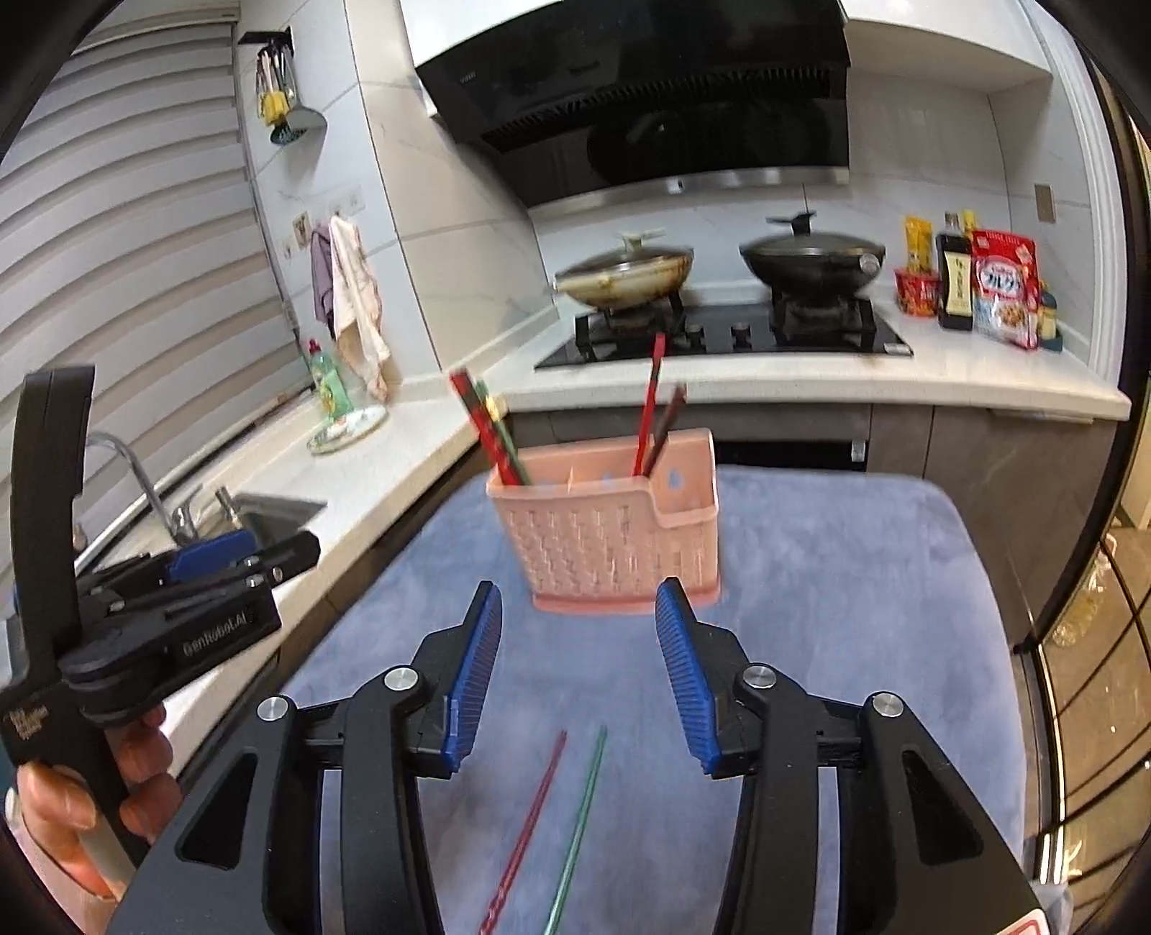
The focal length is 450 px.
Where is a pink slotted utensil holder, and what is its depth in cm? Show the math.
Position in the image: (608, 536)
Endpoints: (510, 538), (718, 515)
Apparent span = √((718 − 510)² + (538 − 515)²) = 209 px
Actual span ≈ 17.9 cm
Depth = focal length × actual span / apparent span = 450 × 17.9 / 209 = 38.5 cm
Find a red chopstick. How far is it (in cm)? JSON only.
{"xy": [529, 821], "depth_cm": 25.5}
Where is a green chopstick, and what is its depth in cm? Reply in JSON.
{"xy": [578, 828], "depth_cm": 24.4}
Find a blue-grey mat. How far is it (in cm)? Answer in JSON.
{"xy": [835, 598], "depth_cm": 35.8}
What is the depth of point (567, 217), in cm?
115.3
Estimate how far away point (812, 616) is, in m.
0.35
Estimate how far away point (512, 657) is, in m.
0.39
